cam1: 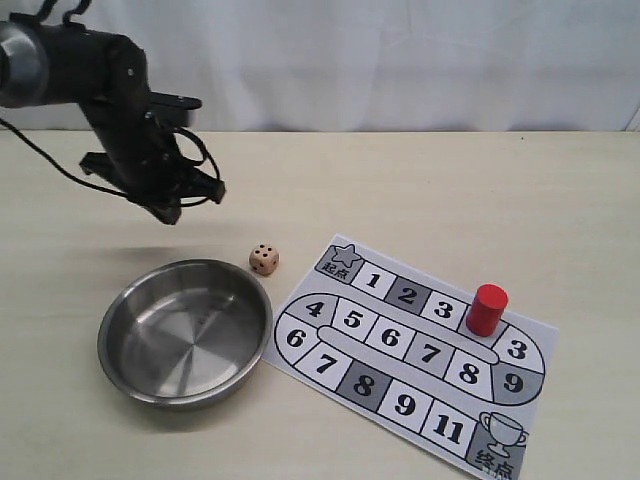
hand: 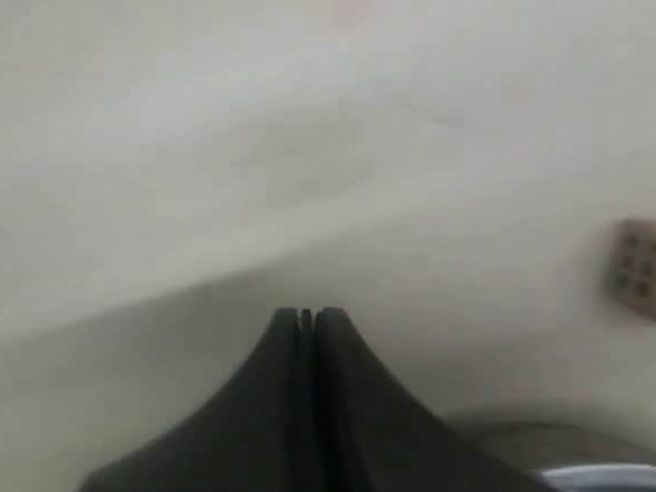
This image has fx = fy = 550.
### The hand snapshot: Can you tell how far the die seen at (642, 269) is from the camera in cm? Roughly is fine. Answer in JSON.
{"estimate_cm": 18}

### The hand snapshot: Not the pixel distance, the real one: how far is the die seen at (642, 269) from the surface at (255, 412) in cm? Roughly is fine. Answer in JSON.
{"estimate_cm": 15}

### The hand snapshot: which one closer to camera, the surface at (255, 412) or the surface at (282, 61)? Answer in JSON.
{"estimate": "surface at (255, 412)"}

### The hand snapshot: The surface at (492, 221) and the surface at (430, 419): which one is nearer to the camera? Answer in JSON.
{"estimate": "surface at (430, 419)"}

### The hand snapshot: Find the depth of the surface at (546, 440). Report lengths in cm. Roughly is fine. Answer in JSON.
{"estimate_cm": 18}

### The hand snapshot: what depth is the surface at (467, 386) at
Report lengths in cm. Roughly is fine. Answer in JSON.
{"estimate_cm": 19}

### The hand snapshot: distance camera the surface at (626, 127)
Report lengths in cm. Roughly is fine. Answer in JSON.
{"estimate_cm": 18}

